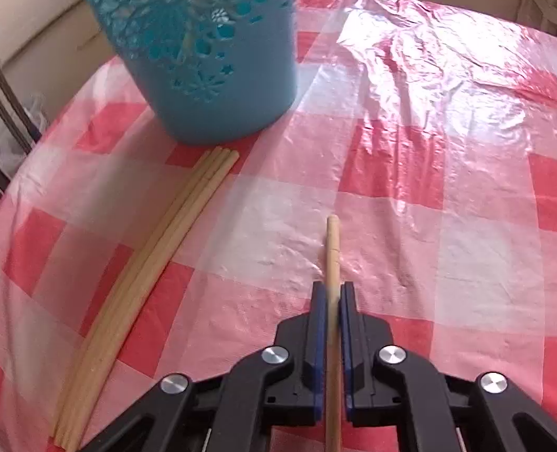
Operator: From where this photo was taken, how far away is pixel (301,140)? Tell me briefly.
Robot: 7.2 inches.
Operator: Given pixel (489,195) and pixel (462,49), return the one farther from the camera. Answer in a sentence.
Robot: That would be pixel (462,49).
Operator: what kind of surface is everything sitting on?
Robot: a red and white checkered tablecloth with a shiny, wrinkled clear cover
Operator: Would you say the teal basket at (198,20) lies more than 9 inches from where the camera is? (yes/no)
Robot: no
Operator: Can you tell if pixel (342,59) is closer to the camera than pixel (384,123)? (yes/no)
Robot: no
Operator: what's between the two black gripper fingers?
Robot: a thin light wooden stick is between the gripper fingers.
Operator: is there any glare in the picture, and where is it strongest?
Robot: yes, there's bright shiny glare, strongest toward the top right.
